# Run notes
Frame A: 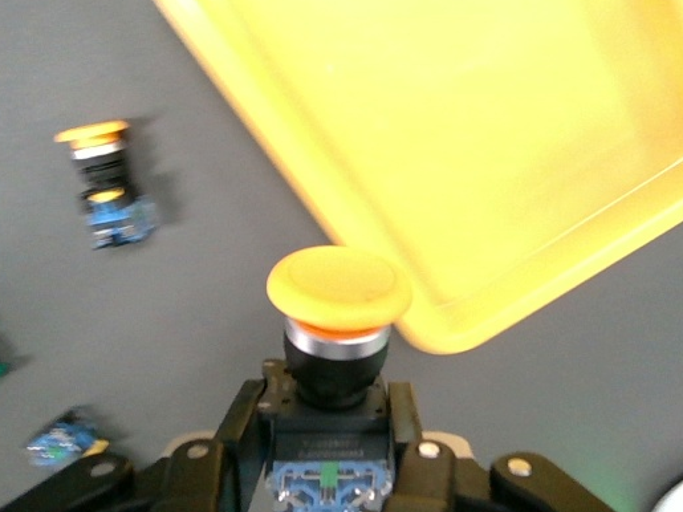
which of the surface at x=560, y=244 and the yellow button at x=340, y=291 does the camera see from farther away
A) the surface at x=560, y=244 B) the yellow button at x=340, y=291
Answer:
A) the surface at x=560, y=244
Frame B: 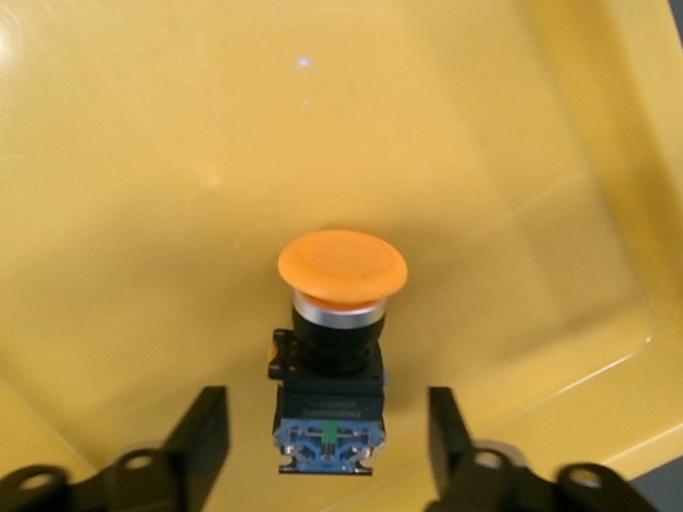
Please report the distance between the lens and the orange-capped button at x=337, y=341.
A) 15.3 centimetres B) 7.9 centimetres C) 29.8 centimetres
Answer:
A) 15.3 centimetres
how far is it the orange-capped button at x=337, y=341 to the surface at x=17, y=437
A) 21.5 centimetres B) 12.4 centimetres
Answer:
B) 12.4 centimetres
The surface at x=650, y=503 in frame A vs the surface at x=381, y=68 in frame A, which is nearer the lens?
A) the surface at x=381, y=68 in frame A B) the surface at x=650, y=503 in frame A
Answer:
A) the surface at x=381, y=68 in frame A
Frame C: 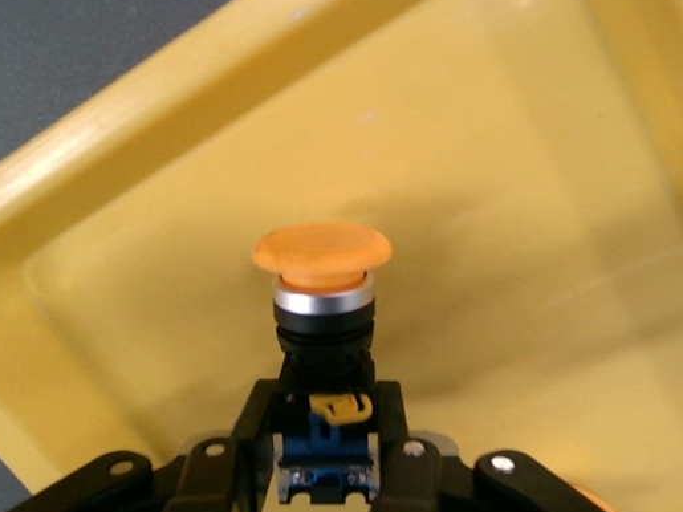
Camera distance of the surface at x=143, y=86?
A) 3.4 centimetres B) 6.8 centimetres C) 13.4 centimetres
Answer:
C) 13.4 centimetres
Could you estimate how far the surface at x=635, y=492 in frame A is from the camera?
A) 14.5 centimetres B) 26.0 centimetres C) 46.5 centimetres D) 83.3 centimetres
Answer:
C) 46.5 centimetres
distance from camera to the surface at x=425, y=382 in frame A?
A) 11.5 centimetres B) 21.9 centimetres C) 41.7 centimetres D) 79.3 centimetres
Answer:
C) 41.7 centimetres
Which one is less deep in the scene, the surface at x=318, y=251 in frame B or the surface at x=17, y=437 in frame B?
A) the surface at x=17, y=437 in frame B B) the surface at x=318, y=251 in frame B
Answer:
B) the surface at x=318, y=251 in frame B
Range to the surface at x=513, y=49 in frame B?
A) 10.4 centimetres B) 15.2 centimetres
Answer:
B) 15.2 centimetres
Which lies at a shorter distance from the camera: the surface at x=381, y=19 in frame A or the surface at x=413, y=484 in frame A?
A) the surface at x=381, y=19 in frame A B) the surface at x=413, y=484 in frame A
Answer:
B) the surface at x=413, y=484 in frame A
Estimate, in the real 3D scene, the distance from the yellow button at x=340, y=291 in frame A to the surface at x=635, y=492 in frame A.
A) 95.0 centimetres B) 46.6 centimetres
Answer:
B) 46.6 centimetres
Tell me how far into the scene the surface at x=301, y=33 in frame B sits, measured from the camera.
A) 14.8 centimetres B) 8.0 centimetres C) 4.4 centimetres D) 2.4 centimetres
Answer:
A) 14.8 centimetres
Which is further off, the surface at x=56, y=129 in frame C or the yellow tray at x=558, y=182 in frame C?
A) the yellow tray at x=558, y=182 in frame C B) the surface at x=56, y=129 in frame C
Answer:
A) the yellow tray at x=558, y=182 in frame C
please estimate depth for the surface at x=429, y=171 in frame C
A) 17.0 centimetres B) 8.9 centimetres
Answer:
A) 17.0 centimetres
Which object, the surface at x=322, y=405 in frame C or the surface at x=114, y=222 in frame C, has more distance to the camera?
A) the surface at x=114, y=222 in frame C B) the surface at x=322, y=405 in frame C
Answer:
A) the surface at x=114, y=222 in frame C
